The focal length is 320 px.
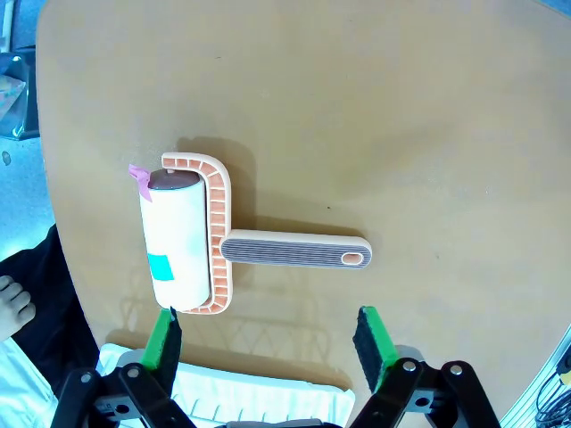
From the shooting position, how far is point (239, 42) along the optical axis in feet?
0.65

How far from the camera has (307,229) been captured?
25.5cm

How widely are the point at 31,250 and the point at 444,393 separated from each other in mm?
794

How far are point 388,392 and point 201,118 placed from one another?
8.36 inches

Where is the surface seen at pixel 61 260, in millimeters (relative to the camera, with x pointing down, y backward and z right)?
(92, -594, -500)

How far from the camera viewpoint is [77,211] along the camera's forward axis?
26.4cm

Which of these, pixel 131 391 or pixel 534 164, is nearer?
pixel 131 391

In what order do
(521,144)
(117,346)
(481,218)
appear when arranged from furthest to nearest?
(117,346), (481,218), (521,144)

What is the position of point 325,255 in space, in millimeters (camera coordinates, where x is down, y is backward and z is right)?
(26, -228, 28)

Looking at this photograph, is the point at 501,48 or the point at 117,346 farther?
the point at 117,346

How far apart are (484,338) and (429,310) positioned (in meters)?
0.09

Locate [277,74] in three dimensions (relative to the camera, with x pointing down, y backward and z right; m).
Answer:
(-0.100, -0.208, -0.006)

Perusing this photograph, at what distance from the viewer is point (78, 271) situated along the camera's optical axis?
0.29 m

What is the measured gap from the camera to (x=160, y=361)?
0.10 meters

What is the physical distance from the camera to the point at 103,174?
0.24m

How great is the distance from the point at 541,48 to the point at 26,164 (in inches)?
58.61

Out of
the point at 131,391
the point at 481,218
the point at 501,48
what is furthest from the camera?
the point at 481,218

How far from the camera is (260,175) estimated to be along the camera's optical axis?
0.795 feet

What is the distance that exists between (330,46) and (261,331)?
0.837ft

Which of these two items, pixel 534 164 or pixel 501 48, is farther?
pixel 534 164

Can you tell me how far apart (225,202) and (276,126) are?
6.5 cm

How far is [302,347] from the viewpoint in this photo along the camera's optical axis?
0.31m

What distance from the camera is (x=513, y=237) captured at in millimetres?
236
